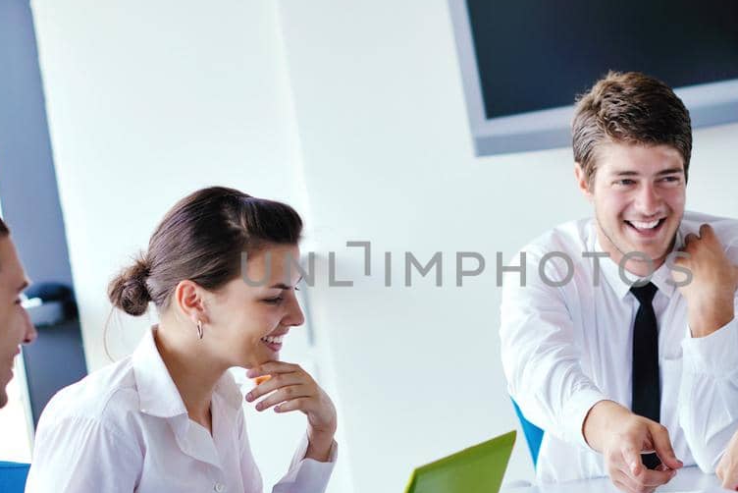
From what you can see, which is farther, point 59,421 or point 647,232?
point 647,232

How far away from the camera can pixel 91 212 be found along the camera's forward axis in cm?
456

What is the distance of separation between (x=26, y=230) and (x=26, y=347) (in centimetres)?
49

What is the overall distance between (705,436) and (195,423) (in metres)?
0.98

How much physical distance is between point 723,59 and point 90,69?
208cm

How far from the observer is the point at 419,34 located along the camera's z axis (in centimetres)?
411

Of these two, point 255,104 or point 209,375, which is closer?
point 209,375

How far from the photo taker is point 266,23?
4.37 m

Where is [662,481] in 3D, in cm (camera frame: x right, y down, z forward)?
(47, 38, 212)

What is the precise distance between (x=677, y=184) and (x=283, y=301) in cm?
93

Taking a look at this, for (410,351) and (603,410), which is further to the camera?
(410,351)

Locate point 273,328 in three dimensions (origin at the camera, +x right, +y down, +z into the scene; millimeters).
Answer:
(-155, 134, 2195)

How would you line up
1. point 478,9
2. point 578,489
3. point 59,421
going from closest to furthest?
point 59,421 < point 578,489 < point 478,9

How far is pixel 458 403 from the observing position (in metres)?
4.14

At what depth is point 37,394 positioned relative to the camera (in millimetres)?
4580

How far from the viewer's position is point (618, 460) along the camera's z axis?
84.0 inches

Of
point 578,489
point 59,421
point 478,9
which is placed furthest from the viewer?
point 478,9

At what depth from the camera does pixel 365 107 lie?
417 centimetres

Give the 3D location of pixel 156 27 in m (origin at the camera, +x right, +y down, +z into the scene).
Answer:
(-0.70, -0.72, 4.47)

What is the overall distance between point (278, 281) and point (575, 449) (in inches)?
33.4

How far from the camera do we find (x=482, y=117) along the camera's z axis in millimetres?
4003

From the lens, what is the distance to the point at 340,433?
4.24 m

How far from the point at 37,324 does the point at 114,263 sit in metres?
0.32
